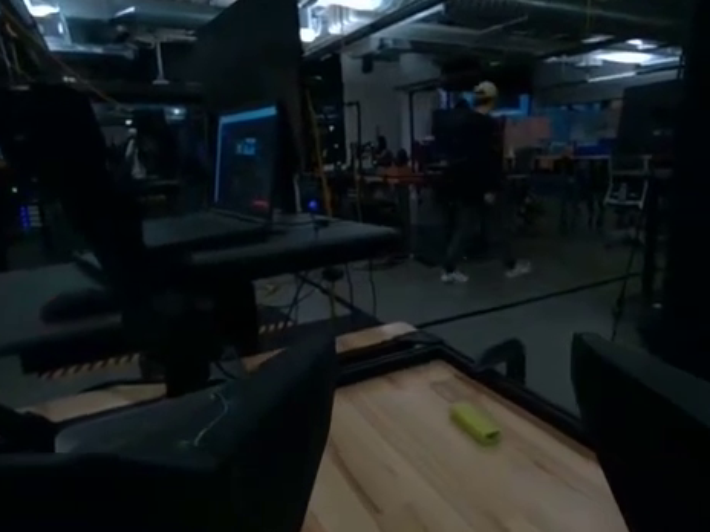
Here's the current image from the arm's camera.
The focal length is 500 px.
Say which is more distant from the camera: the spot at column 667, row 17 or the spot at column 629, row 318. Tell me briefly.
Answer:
Probably the spot at column 667, row 17.
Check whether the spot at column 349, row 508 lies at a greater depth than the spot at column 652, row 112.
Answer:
No.
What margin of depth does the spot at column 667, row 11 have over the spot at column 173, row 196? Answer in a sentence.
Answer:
My estimate is 0.93 m.
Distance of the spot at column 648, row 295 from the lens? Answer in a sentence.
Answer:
I'd estimate 3.07 m.
